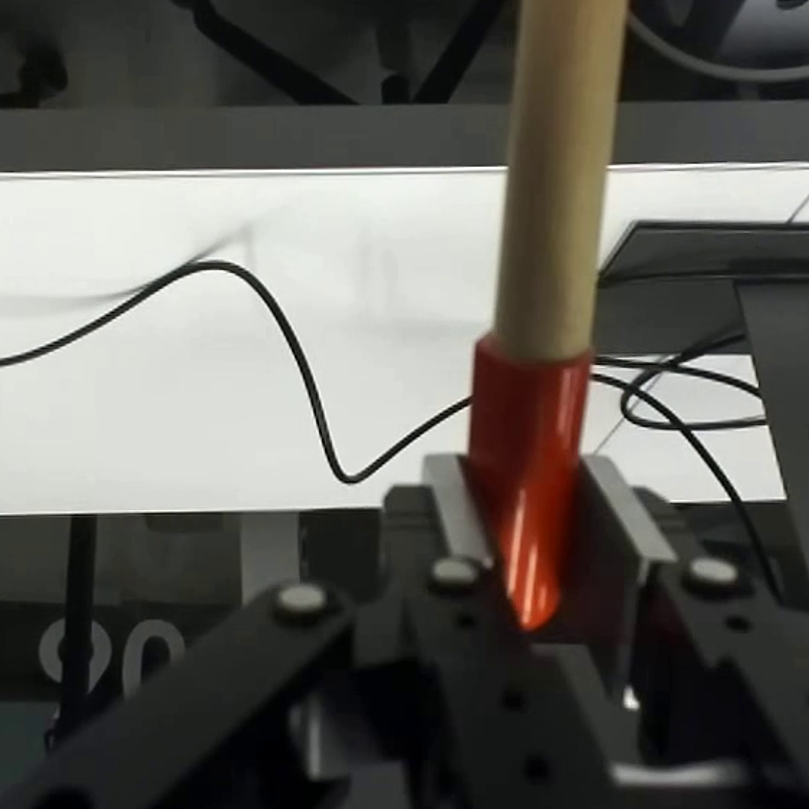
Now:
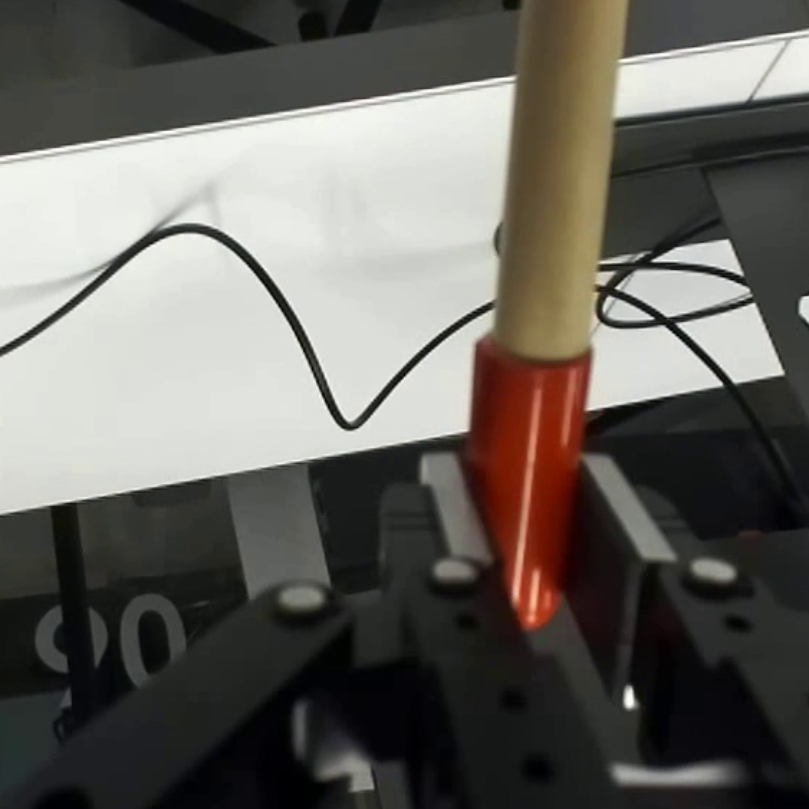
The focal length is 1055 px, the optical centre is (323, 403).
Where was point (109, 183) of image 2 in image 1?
[154, 211]
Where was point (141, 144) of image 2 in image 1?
[188, 178]
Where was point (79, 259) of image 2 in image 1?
[114, 280]
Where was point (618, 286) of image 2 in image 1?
[643, 386]
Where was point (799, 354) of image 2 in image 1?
[804, 478]
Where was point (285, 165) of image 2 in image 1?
[324, 219]
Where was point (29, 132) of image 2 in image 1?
[84, 152]
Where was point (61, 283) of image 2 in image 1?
[93, 300]
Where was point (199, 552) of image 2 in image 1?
[208, 585]
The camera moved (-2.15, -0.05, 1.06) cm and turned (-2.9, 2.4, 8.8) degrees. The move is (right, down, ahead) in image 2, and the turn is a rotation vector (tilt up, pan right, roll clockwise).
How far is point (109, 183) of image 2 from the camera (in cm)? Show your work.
Match in image 1: (154, 211)
Lens distortion: small
Corrected for the turn = (154, 211) rotated by (2.9, -2.4, -8.8) degrees = (74, 186)
Disparity in x = 74 - 109 = -35 px
Pixels from centre = 74 - 323 = -249 px
Depth = (focal length * move right - pixels from centre * move ahead) / disparity = (1055 * (-2.15) - (-249) * 1.06) / (-35) = (-2268.25 - (-263.94)) / (-35) = -2004.31 / (-35) = 57.3 cm
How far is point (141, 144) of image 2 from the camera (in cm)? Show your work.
Match in image 1: (188, 178)
Lens distortion: small
Corrected for the turn = (188, 178) rotated by (2.9, -2.4, -8.8) degrees = (103, 147)
Disparity in x = 103 - 141 = -38 px
Pixels from centre = 103 - 323 = -220 px
Depth = (focal length * move right - pixels from centre * move ahead) / disparity = (1055 * (-2.15) - (-220) * 1.06) / (-38) = (-2268.25 - (-233.2)) / (-38) = -2035.05 / (-38) = 53.6 cm
